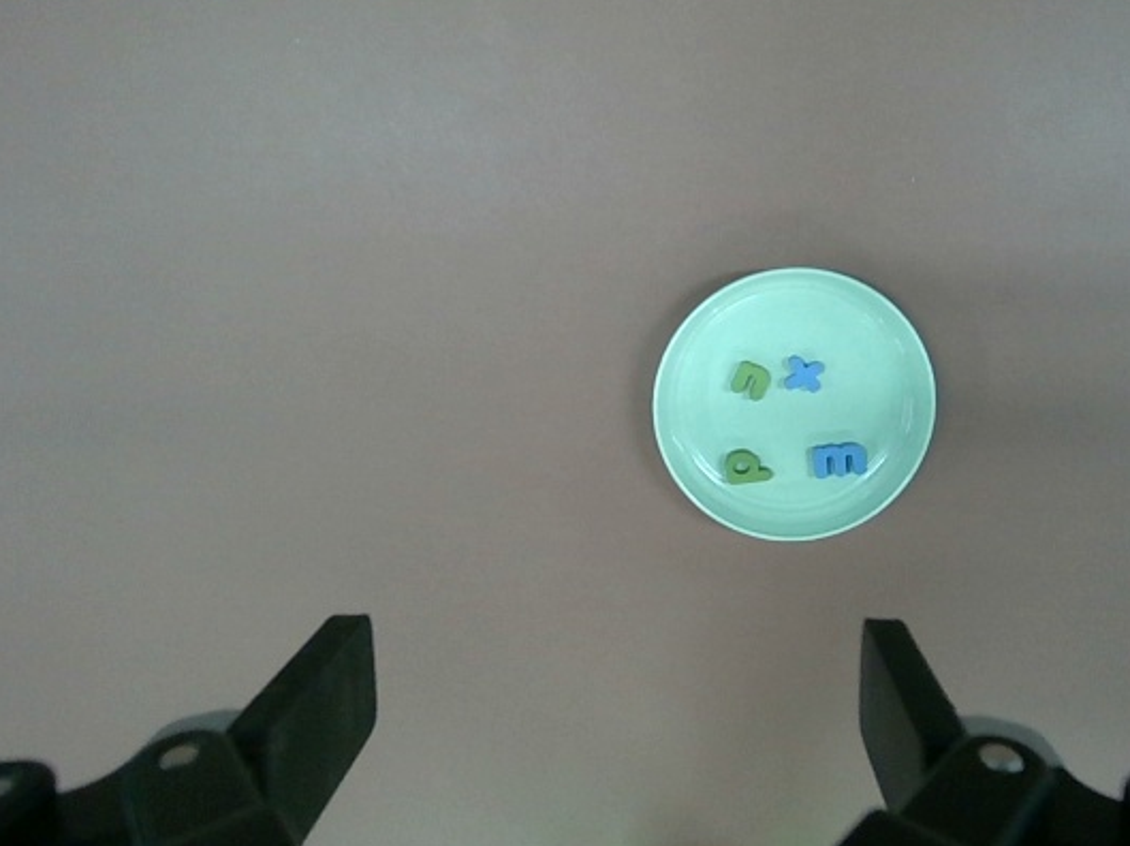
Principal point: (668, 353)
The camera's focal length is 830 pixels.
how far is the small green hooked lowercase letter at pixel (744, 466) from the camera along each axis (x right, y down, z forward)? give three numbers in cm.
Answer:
(5.6, 8.4, 61.5)
